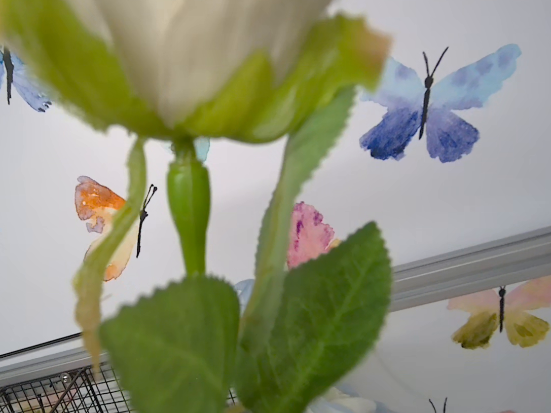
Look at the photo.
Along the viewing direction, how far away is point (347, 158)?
Maybe 14.3 inches.
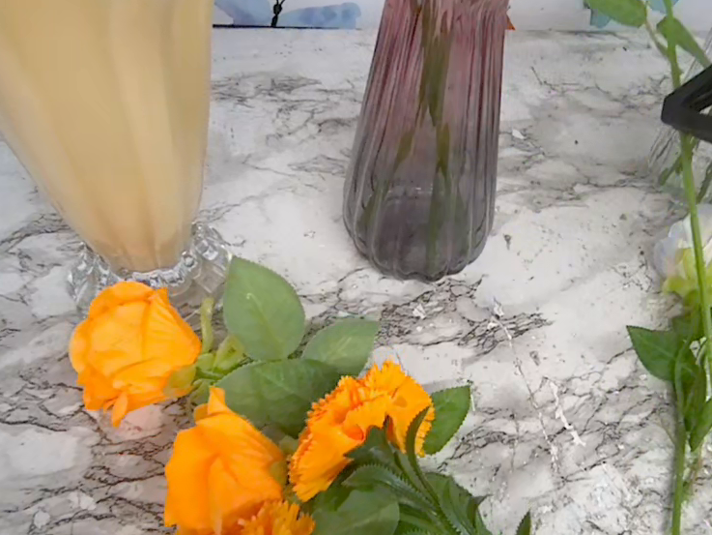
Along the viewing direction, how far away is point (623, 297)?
Maybe 17.3 inches.
